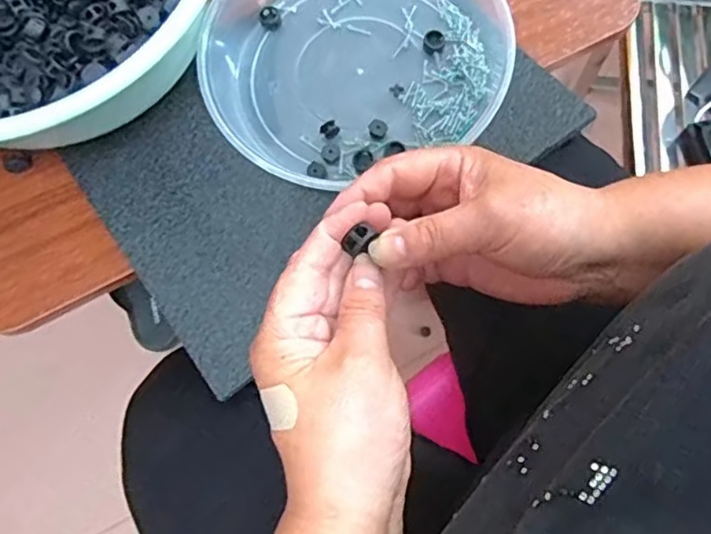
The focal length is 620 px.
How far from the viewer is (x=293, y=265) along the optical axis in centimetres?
28.5

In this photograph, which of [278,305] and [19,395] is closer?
[278,305]

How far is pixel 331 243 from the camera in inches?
11.28

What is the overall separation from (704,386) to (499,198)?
0.124 meters

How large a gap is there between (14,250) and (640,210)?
0.456 meters

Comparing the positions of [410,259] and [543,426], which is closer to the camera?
[543,426]

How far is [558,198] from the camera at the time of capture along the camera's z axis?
0.282 metres

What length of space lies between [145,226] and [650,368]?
1.272 ft

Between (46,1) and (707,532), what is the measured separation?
53.3 centimetres

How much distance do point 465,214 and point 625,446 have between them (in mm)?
129

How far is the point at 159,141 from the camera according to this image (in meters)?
0.499

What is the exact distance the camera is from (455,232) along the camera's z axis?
0.913ft

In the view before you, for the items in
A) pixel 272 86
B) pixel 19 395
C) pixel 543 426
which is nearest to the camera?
pixel 543 426

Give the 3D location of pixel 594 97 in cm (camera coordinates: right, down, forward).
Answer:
(40.3, -28.5, 99.9)

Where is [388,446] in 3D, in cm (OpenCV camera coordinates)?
(1.4, 7.4, 25.8)

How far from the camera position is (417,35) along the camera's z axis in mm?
494

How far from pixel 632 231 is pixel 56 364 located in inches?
47.55

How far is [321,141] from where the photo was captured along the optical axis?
1.551 ft

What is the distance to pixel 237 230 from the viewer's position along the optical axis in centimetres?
46.9

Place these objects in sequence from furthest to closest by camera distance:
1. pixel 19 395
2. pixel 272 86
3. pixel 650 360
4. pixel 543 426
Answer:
pixel 19 395 > pixel 272 86 > pixel 543 426 > pixel 650 360

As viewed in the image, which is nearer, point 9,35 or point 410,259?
point 410,259

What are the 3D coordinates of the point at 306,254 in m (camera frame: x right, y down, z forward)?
(-0.022, -0.006, 0.283)

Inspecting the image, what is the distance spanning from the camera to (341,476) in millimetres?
252
